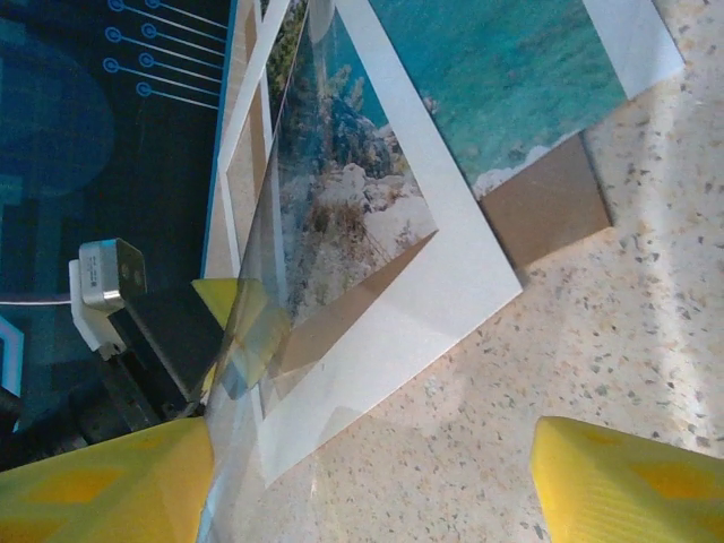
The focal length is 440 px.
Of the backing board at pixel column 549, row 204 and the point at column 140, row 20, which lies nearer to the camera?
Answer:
The backing board at pixel column 549, row 204 is the nearer one.
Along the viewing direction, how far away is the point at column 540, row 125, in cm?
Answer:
16.6 cm or so.
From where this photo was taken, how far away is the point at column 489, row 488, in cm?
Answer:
Approximately 17.7 cm.
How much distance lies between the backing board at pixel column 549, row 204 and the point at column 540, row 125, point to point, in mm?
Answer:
31 mm or so.
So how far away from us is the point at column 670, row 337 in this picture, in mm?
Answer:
126 mm or so.
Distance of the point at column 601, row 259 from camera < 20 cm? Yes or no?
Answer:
yes
